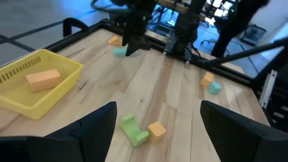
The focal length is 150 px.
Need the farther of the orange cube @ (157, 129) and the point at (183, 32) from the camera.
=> the point at (183, 32)
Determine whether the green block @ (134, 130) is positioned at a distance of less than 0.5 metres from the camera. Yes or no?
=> yes
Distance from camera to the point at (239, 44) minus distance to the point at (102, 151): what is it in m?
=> 4.176 metres
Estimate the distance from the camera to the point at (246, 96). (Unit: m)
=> 0.573 metres
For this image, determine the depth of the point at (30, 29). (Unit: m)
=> 2.036 metres
